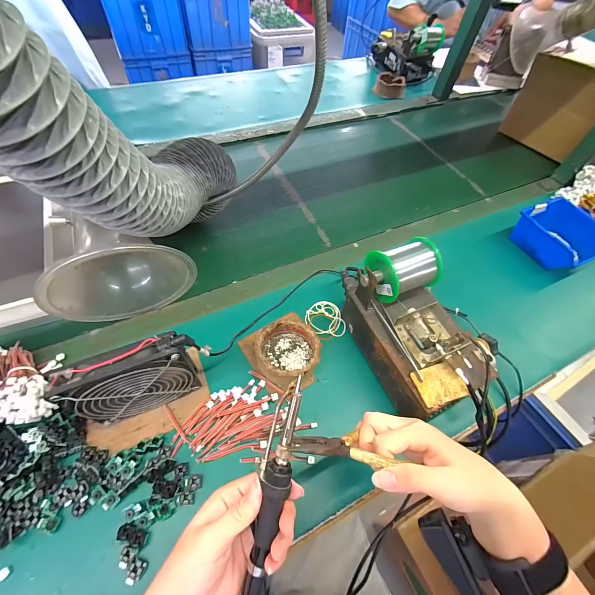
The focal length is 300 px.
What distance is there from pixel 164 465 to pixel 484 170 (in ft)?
3.478

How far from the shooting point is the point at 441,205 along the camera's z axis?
65.8cm

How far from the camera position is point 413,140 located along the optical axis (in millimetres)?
787

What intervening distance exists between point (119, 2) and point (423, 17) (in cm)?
166.4

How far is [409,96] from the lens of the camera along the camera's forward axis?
97.1 cm

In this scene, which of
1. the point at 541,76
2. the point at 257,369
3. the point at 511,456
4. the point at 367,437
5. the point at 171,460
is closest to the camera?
the point at 367,437

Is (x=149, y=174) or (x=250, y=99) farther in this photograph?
(x=250, y=99)

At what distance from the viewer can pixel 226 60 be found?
2081 millimetres

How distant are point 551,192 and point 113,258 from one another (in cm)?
88.6

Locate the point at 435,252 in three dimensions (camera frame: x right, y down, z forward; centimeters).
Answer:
(17.7, -5.7, 37.8)

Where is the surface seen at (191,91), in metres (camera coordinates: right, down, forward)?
(-0.305, -0.590, 0.847)

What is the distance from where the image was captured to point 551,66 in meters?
0.682

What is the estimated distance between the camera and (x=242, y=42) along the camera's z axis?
2.025m

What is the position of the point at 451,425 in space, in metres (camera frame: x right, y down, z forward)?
(0.215, 0.180, 0.414)

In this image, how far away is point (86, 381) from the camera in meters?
0.272

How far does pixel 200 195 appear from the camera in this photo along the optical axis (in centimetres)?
41.2

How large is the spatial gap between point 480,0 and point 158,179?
97.9 centimetres

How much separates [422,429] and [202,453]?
0.812 ft

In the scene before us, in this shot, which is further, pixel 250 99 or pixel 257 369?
pixel 250 99

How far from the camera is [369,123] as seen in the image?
0.837 m

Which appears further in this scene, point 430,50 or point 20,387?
point 430,50

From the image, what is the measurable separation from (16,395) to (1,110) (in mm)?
313

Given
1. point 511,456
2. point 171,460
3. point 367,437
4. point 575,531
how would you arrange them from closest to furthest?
point 367,437
point 171,460
point 575,531
point 511,456
